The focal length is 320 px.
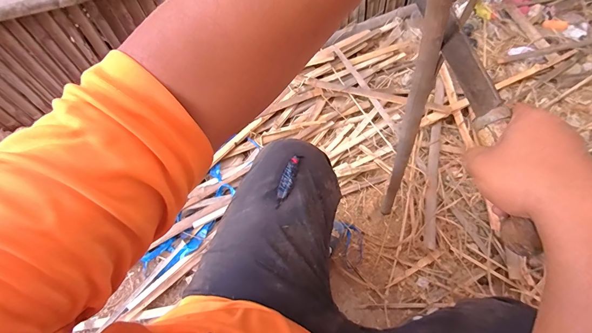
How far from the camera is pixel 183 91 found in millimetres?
218

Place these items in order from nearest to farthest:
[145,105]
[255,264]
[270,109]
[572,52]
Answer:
[145,105], [255,264], [270,109], [572,52]

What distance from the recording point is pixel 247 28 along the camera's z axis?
198 millimetres

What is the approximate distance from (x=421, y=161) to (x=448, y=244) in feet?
0.81

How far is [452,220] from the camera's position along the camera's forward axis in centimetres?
90.2

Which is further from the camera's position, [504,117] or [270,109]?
[270,109]

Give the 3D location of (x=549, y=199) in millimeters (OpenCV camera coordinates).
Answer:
(161, 21, 203)

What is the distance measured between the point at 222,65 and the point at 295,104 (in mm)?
853

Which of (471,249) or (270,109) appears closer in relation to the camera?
(471,249)

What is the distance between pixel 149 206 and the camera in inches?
8.59

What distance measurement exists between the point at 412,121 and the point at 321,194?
0.18 metres

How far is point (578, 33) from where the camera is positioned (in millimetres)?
1210

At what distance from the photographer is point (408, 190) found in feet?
3.07

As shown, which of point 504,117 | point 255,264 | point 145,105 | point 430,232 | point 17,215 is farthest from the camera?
point 430,232

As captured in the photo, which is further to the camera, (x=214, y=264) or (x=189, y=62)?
(x=214, y=264)

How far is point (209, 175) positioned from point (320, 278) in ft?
1.85

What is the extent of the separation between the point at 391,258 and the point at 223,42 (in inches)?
31.84

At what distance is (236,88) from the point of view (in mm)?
224

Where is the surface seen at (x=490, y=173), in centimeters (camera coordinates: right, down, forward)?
(14.8, 0.5, 24.3)

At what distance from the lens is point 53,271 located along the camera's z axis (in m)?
0.18

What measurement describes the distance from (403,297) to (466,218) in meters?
0.28

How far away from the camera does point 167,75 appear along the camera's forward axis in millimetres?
209

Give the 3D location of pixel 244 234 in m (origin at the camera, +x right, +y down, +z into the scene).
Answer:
(-0.082, 0.108, 0.504)
